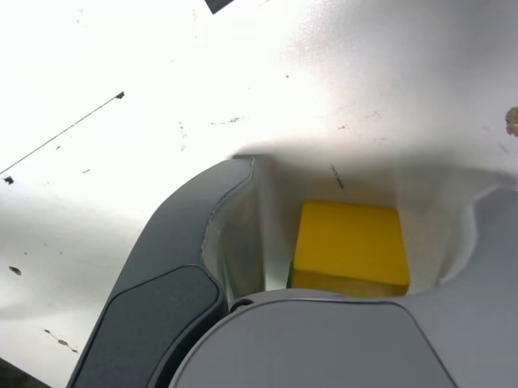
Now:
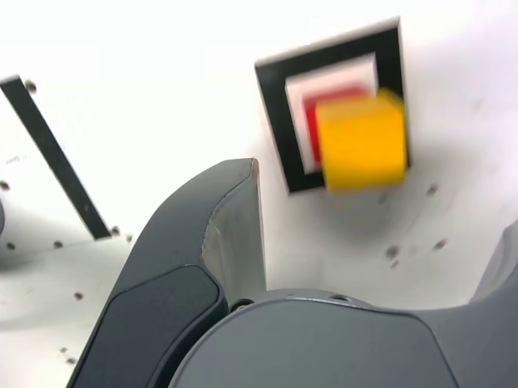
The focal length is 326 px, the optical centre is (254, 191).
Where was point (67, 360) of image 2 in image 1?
[58, 341]
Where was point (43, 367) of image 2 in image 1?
[43, 347]
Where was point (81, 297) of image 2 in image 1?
[18, 271]
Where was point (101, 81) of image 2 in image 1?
out of view
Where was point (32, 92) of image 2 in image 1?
out of view
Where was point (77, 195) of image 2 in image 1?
out of view
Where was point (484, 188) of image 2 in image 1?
out of view
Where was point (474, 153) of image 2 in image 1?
out of view
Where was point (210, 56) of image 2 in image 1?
out of view
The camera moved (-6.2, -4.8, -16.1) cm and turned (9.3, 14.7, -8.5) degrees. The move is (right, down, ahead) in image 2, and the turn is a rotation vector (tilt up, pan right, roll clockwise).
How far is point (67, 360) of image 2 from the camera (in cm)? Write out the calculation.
Same point in image 1: (58, 341)
Lens distortion: small
With the camera's turn undone = (58, 341) rotated by (-9.3, -14.7, 8.5) degrees = (-147, 410)
Parallax in x = -147 - 67 = -214 px
Pixels from centre = -147 - 254 = -401 px
Depth = (focal length × move right - pixels from centre × move ahead) / parallax = (326 × (-6.2) - (-401) × (-16.1)) / (-214) = (-2021.2 - 6456.1) / (-214) = -8477.3 / (-214) = 39.6 cm
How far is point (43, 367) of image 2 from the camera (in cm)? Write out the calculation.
Same point in image 1: (43, 347)
Lens distortion: small
With the camera's turn undone = (43, 347) rotated by (-9.3, -14.7, 8.5) degrees = (-176, 419)
Parallax in x = -176 - 43 = -219 px
Pixels from centre = -176 - 254 = -430 px
Depth = (focal length × move right - pixels from centre × move ahead) / parallax = (326 × (-6.2) - (-430) × (-16.1)) / (-219) = (-2021.2 - 6923) / (-219) = -8944.2 / (-219) = 40.8 cm
